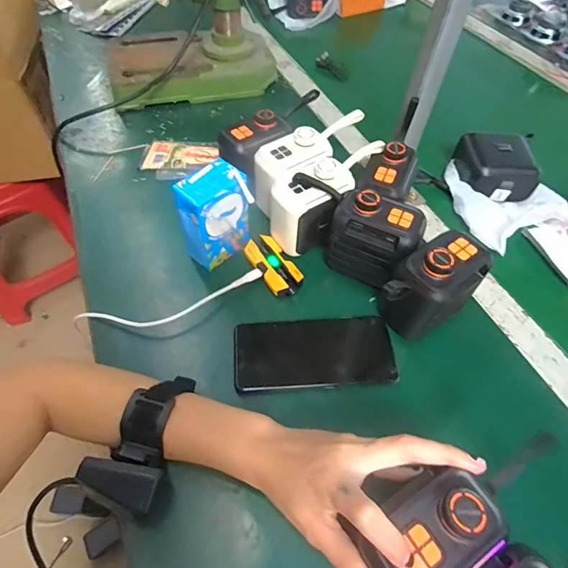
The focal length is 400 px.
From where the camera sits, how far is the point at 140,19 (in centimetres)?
87.6

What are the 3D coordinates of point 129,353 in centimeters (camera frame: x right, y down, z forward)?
(-15.8, 7.1, 41.2)

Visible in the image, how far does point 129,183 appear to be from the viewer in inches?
21.67

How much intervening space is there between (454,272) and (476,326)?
4.25 inches

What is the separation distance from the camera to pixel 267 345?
0.41 m

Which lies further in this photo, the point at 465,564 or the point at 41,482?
the point at 41,482

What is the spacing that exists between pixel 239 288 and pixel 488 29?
81.5 centimetres

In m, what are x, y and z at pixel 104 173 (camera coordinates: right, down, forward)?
(-0.254, -0.156, 0.555)

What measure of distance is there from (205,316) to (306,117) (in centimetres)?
40.8

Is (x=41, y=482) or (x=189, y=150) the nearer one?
(x=189, y=150)

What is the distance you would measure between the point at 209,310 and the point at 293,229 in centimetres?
12.6

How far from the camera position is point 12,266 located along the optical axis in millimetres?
1506

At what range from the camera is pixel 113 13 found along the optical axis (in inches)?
33.52

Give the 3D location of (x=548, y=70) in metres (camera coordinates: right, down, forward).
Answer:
(0.487, -0.394, 0.738)

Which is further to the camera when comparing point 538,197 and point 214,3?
point 214,3

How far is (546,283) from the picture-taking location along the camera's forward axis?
0.49 metres

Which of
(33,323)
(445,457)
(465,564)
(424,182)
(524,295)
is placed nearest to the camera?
(465,564)

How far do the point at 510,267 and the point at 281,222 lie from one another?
29.9 cm

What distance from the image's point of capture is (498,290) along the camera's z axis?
0.46 m

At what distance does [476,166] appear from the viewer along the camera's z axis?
52.1 centimetres

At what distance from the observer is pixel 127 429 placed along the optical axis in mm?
319

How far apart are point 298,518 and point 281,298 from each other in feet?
0.71

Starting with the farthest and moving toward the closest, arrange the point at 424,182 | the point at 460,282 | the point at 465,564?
the point at 424,182 > the point at 460,282 > the point at 465,564
